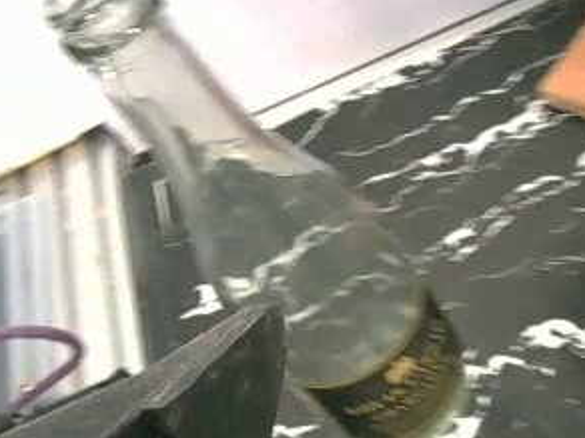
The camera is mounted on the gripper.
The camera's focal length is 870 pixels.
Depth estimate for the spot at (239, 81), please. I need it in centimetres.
70.5cm
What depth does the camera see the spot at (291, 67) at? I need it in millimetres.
702mm
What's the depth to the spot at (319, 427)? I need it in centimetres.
49.8cm
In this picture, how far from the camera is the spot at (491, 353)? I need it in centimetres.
47.7cm
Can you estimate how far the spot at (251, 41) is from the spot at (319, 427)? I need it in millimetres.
314mm
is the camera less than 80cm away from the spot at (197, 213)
yes
